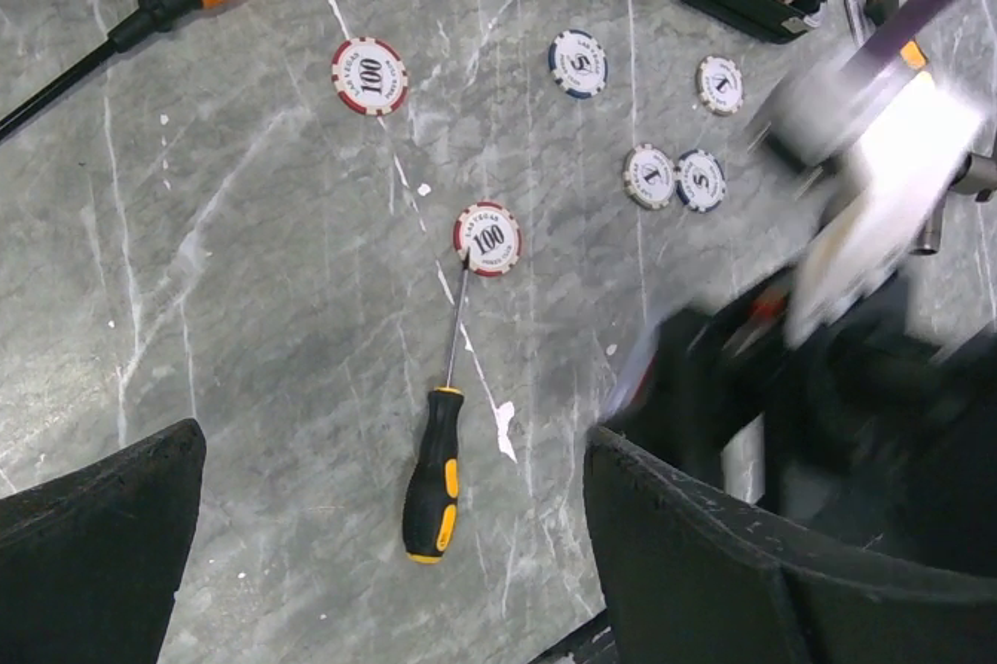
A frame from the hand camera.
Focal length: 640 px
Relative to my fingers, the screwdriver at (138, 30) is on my left.
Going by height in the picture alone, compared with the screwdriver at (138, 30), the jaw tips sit lower.
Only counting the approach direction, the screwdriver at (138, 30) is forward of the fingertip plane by 8 in.
